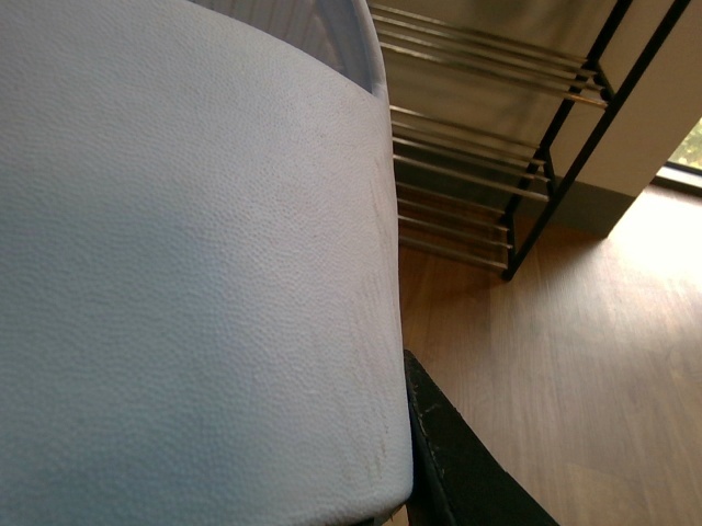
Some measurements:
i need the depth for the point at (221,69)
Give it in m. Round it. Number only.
0.06
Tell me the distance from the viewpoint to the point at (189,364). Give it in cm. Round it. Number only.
5
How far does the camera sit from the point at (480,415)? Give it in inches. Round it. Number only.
24
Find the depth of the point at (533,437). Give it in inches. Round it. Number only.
24
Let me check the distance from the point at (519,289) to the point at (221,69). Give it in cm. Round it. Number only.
81
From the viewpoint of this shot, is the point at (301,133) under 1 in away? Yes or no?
no
